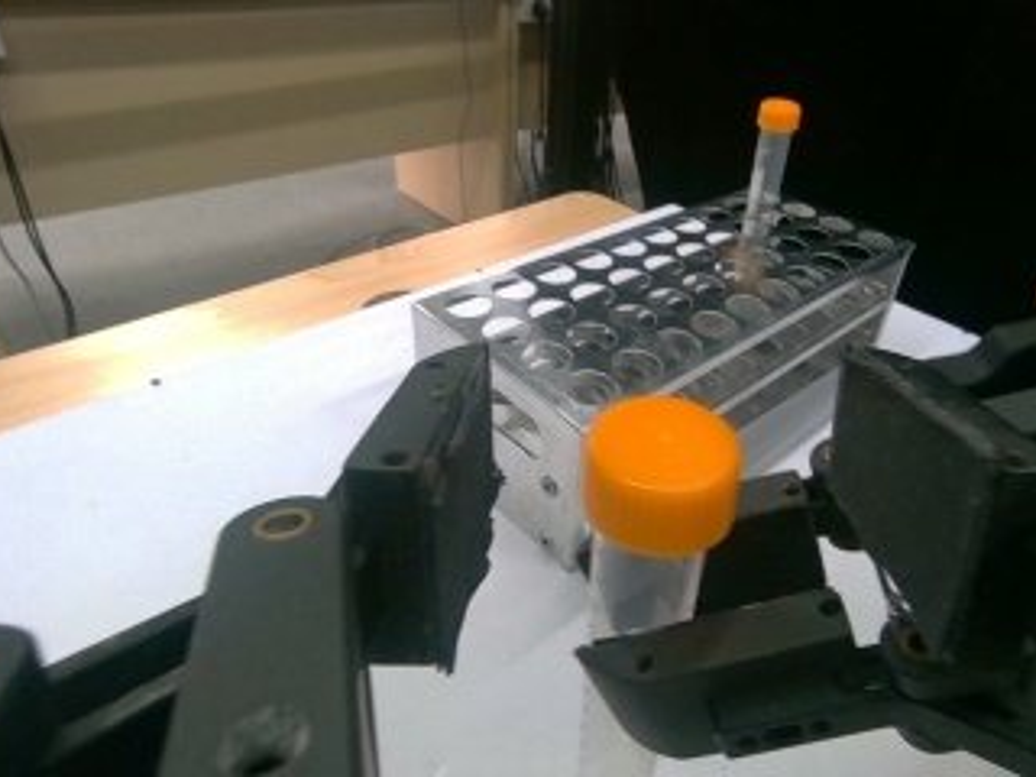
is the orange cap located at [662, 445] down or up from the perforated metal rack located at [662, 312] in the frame down
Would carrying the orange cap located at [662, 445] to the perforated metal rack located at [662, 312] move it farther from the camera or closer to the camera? farther
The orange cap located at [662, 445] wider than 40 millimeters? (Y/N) N.
